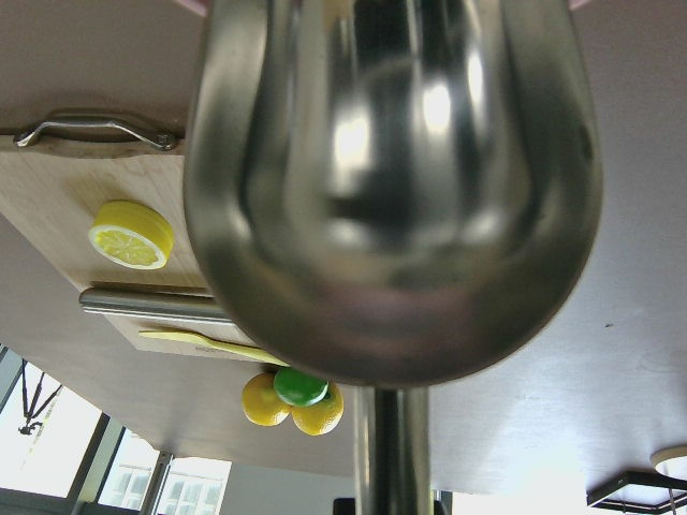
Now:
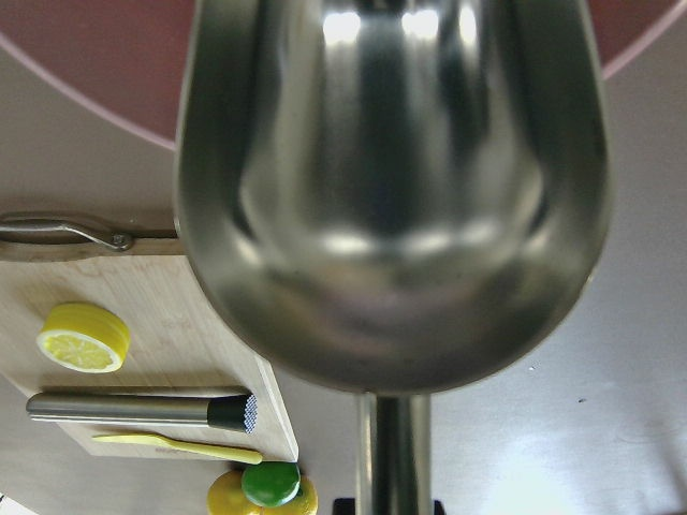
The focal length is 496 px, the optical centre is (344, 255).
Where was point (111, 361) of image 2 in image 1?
[156, 258]
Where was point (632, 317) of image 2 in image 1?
[671, 241]
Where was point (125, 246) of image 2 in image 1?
[169, 145]
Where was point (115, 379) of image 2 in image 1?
[159, 277]
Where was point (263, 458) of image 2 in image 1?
hidden
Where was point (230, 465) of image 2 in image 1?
[263, 366]
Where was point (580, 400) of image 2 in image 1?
[607, 325]
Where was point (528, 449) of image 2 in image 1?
[550, 370]
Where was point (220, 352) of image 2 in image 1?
hidden
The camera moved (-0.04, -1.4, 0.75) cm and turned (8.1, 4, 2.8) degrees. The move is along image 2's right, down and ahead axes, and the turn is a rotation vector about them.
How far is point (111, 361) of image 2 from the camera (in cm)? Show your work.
In image 1: (156, 258)
Lens distortion: small
Corrected for the turn = (156, 258) rotated by (-8.1, -4, -2.8) degrees = (115, 340)
Shift in y = 340 - 361 = -21 px
Pixels from centre = 340 - 255 = 85 px
Depth = (focal length × move down - pixels from centre × move ahead) / shift = (496 × (-1.4) - 85 × 0.75) / (-21) = (-694.4 - 63.75) / (-21) = -758.15 / (-21) = 36.1 cm
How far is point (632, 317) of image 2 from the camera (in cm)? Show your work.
In image 1: (671, 241)
Lens distortion: small
Corrected for the turn = (671, 241) rotated by (-8.1, -4, -2.8) degrees = (625, 296)
Shift in y = 296 - 317 = -21 px
Pixels from centre = 296 - 255 = 41 px
Depth = (focal length × move down - pixels from centre × move ahead) / shift = (496 × (-1.4) - 41 × 0.75) / (-21) = (-694.4 - 30.75) / (-21) = -725.15 / (-21) = 34.5 cm
